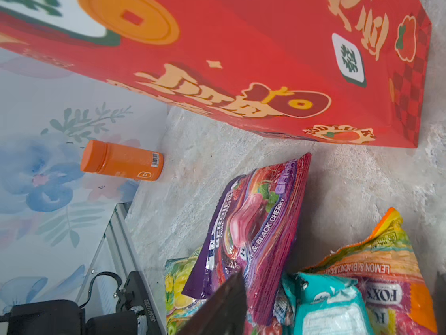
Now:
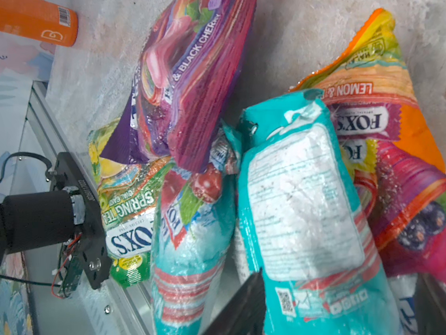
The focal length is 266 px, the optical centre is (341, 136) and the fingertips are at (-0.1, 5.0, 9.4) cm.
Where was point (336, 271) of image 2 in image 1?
out of view
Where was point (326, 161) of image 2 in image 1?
[360, 332]
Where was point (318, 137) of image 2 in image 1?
[355, 313]
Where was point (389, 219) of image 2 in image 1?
out of view
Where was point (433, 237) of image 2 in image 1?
out of view
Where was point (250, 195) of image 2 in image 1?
out of view
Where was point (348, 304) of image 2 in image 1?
out of view
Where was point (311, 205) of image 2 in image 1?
out of view
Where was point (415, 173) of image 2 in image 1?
out of view
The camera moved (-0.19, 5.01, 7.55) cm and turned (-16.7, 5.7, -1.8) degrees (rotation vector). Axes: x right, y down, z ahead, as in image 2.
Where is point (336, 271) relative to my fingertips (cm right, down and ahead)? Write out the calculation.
In image 1: out of view, so can't triangulate
Estimated depth ~ 10.9 cm
Right of the camera ~ -0.2 cm
Down from the camera ~ 5.2 cm
From the fingertips = (right, down, depth) - fingertips = (-0.2, 5.2, 10.9) - (-0.1, 5.0, 9.4) = (-0.1, 0.2, 1.5) cm
Between the fingers? maybe
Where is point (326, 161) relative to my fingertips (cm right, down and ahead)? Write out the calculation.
In image 1: (360, 332)
Lens distortion: small, but non-square pixels can throw off triangulation
Estimated depth ~ 10.9 cm
Right of the camera = (x - centre x) * depth / focal length = (326 - 341) * 10.9 / 266 = -0.6 cm
Down from the camera = (y - centre y) * depth / focal length = (161 - 136) * 10.9 / 266 = 1.0 cm
From the fingertips = (right, down, depth) - fingertips = (-0.6, 1.0, 10.9) - (-0.1, 5.0, 9.4) = (-0.5, -4.0, 1.5) cm
Between the fingers? no
